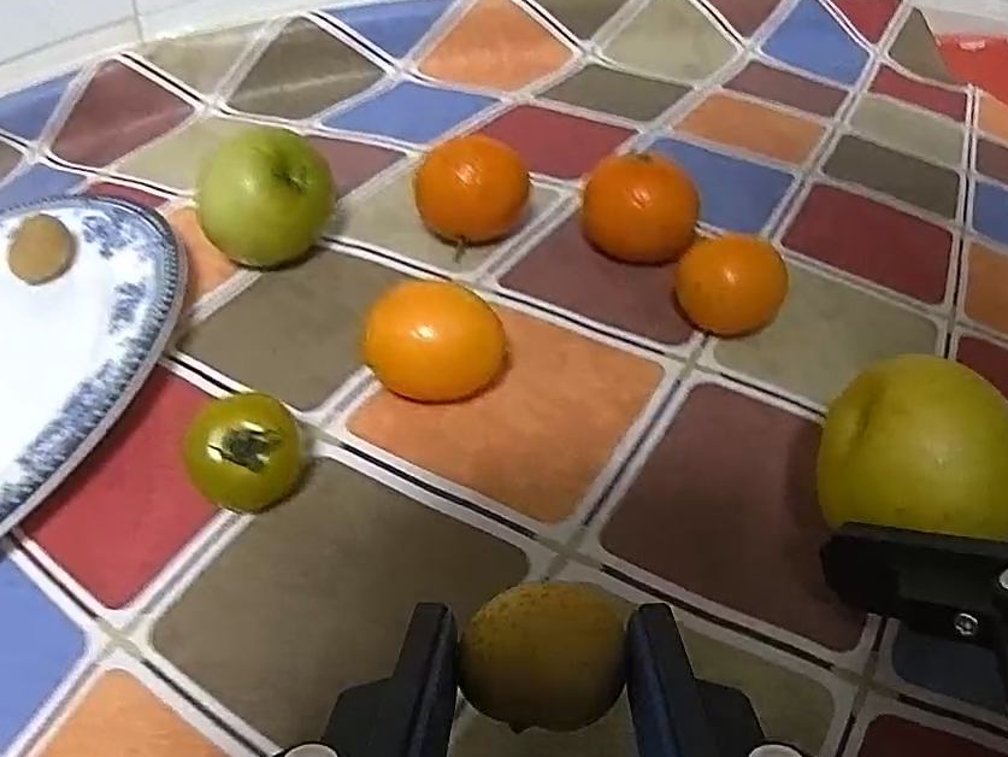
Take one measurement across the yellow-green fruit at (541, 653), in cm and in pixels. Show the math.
Actual size ≈ 2.3 cm
Opposite edges: (540, 725), (544, 582)
Size in the image = √((544 − 540)² + (725 − 582)²) = 143 px
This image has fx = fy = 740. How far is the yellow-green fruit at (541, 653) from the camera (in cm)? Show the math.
Distance = focal length × actual size / size in the image = 740 × 2.3 / 143 = 11.9 cm
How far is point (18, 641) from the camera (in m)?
0.15
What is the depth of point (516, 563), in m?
0.17
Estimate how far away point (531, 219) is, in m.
0.27
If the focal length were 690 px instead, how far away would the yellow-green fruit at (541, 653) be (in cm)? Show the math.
Distance = focal length × actual size / size in the image = 690 × 2.3 / 143 = 11.1 cm
